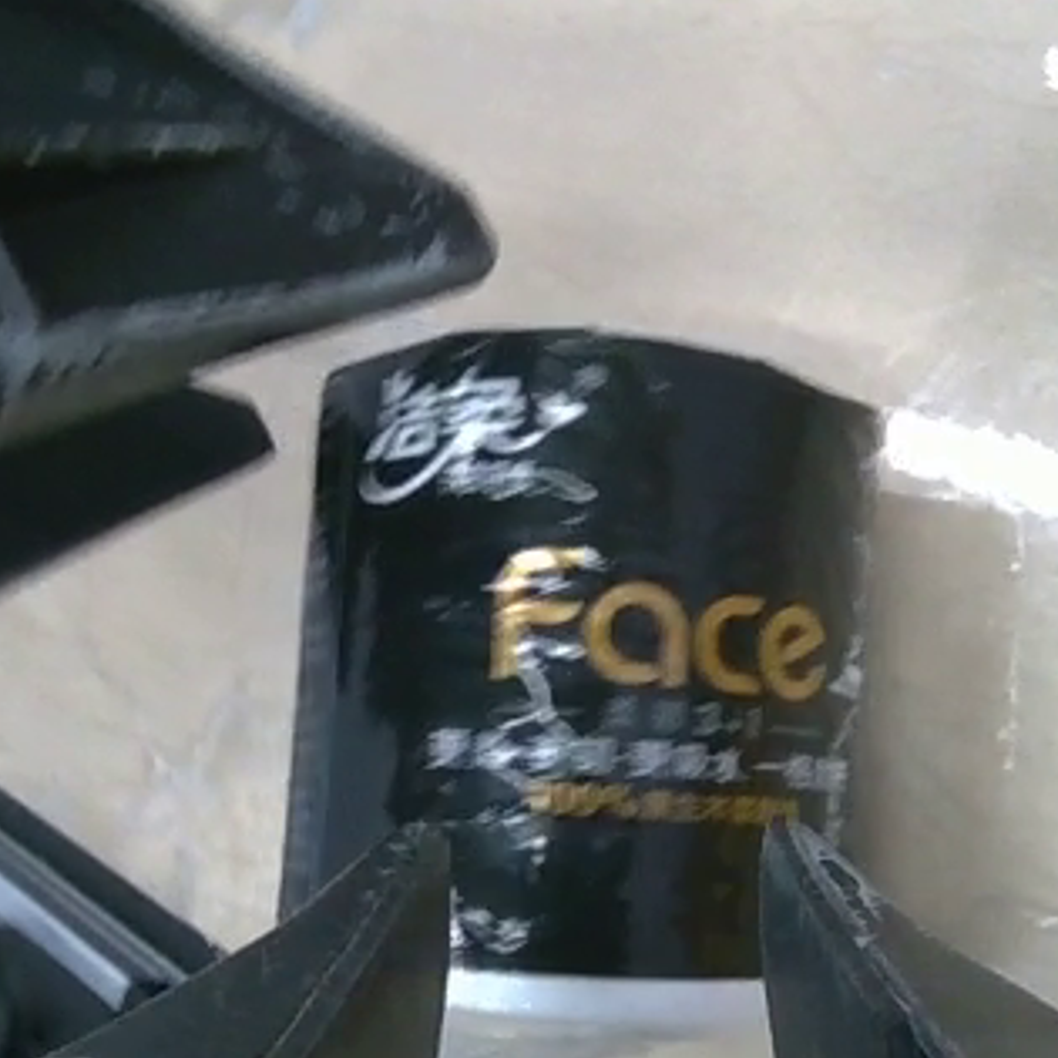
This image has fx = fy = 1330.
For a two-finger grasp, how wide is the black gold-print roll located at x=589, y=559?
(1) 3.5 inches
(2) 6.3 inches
(1) 3.5 inches
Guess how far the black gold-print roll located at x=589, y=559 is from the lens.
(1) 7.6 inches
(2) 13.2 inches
(1) 7.6 inches
